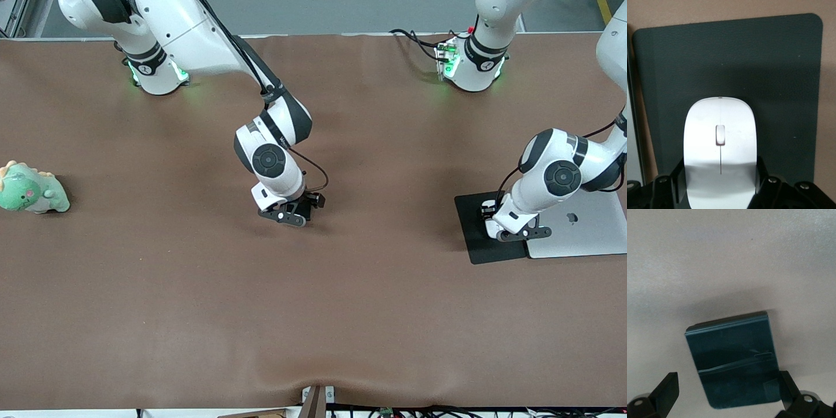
Work out where to send the fingers, relative to themselves, to reach the phone at (735, 358). Answer in millimeters. No need to be exact. Format: JSON Count left and down and forward as positive. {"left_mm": -7, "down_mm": -22, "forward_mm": -15}
